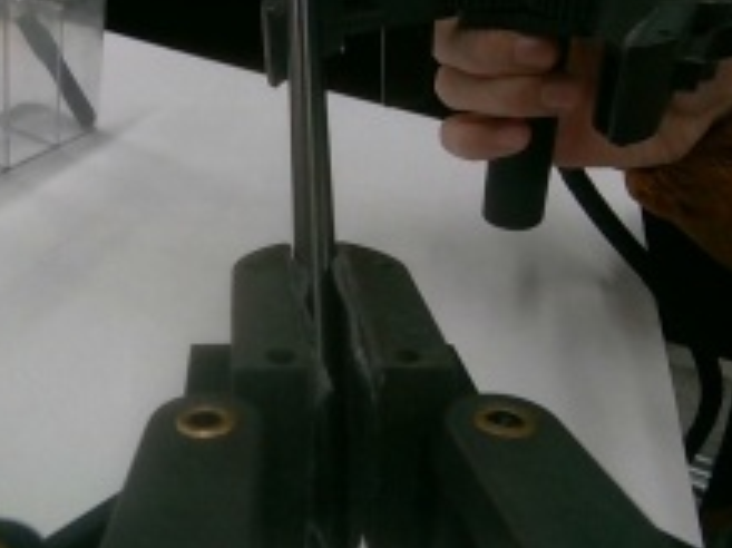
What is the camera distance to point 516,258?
1.369 feet

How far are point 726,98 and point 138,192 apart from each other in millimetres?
267

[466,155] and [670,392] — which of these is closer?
[466,155]

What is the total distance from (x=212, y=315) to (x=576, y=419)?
0.501 ft

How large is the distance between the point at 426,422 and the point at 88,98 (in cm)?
38.0

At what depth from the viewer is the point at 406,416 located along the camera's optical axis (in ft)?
0.256

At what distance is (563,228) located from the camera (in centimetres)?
46.8

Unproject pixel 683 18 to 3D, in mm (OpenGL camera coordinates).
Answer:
(70, 58, -176)

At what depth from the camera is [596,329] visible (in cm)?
37.4

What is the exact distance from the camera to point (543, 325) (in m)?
0.363

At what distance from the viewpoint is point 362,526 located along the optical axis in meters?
0.082

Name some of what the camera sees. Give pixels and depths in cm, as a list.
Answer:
- brush [305,75]: 11.6 cm

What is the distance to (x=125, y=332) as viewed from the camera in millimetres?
275

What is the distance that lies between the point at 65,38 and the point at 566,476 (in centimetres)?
36.5

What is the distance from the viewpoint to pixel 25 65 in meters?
0.335

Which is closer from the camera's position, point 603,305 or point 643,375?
point 643,375

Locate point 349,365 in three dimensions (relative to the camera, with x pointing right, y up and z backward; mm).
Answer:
(-2, -11, -87)

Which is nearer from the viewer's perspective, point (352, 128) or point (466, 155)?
point (466, 155)
